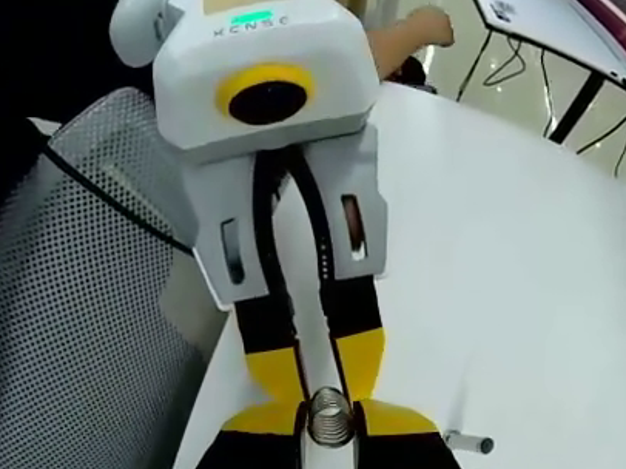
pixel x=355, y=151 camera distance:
12.8 centimetres
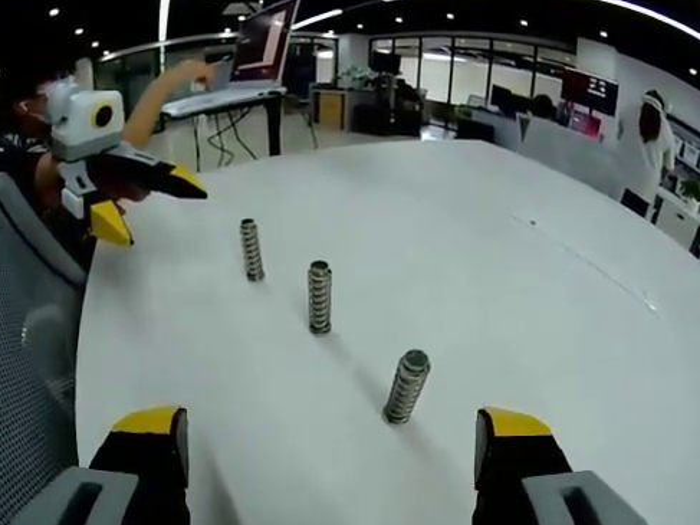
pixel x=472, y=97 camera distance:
431.5 centimetres
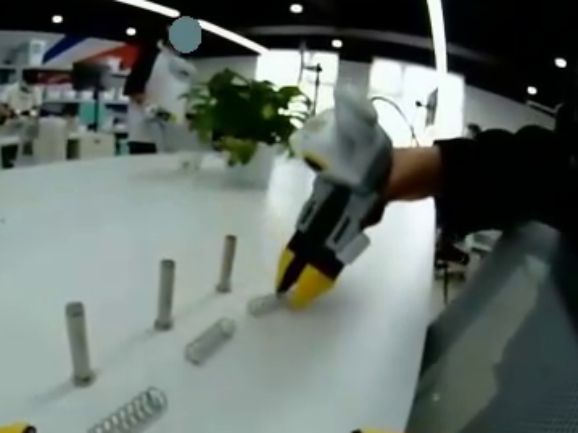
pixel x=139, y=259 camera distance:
37.0 centimetres
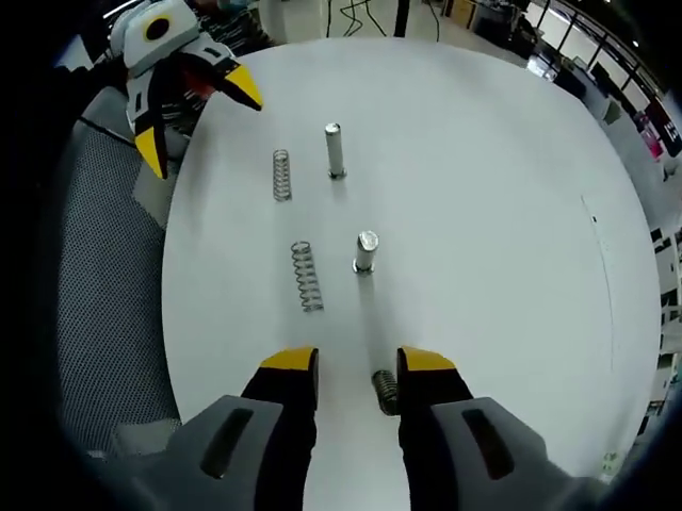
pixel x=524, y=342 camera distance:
15.1 centimetres
